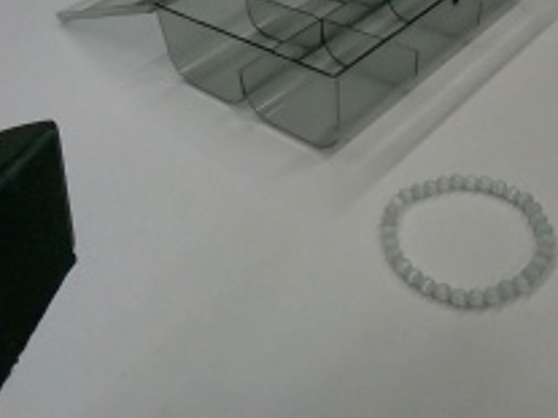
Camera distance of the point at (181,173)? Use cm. 27.4
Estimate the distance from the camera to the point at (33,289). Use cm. 8.3
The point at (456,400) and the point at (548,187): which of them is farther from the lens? point at (548,187)
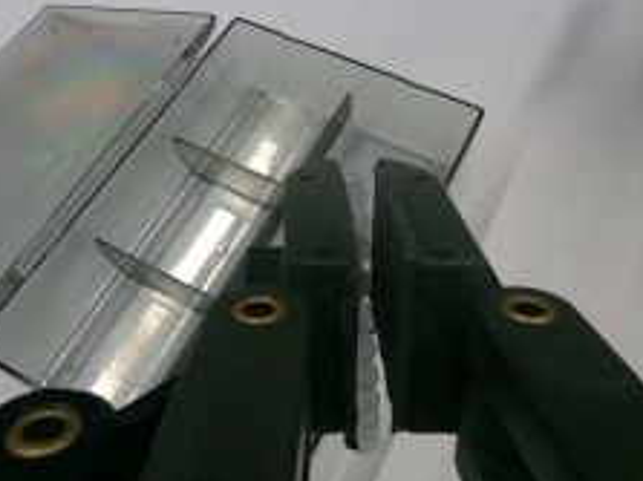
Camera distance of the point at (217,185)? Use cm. 29.5
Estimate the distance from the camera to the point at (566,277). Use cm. 27.6
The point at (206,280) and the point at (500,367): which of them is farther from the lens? point at (206,280)
